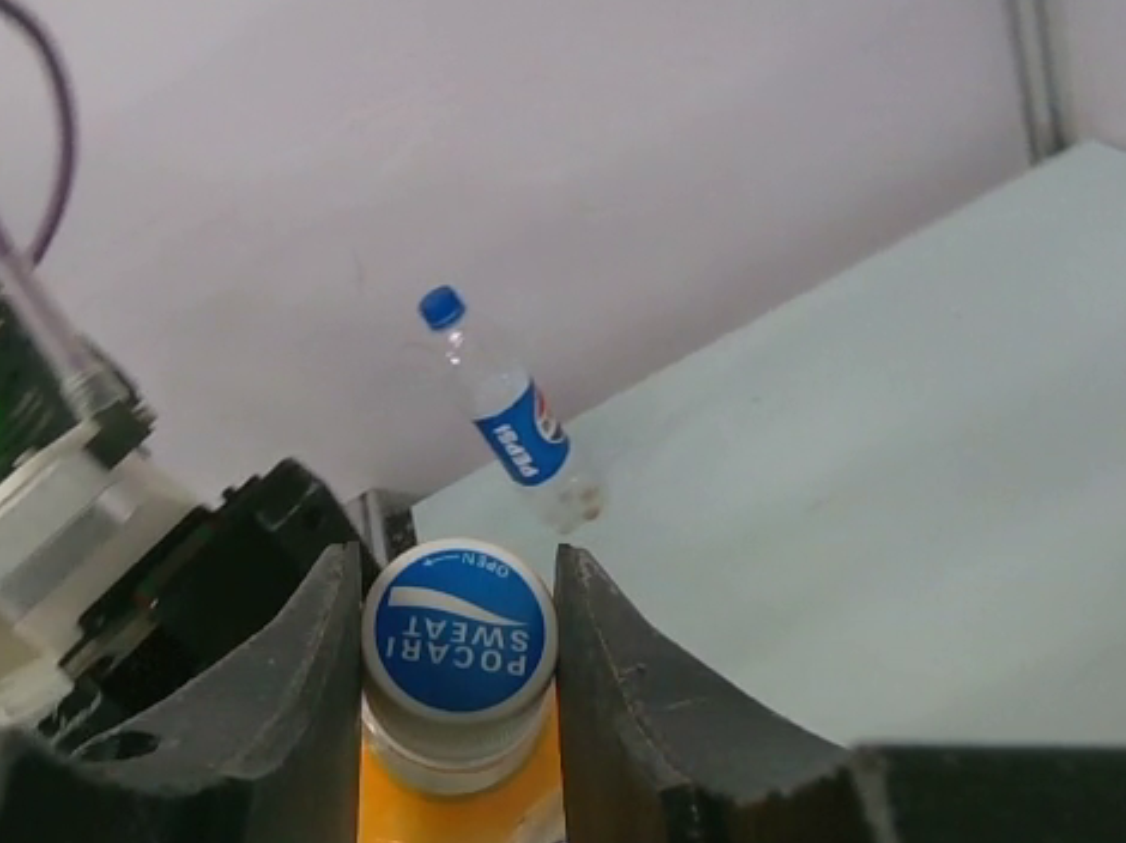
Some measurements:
In a nearest-first ordering of the white cap @ (482, 604) and the blue cap @ (442, 305) by distance from the camera, would placing the blue cap @ (442, 305) first be correct or wrong? Format: JSON

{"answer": "wrong"}

First claim: the bottle @ (499, 393) is closer to the camera than the white cap @ (482, 604). Second claim: the white cap @ (482, 604) is closer to the camera than the bottle @ (499, 393). Which should be rejected, the second claim or the first claim? Format: JSON

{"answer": "the first claim"}

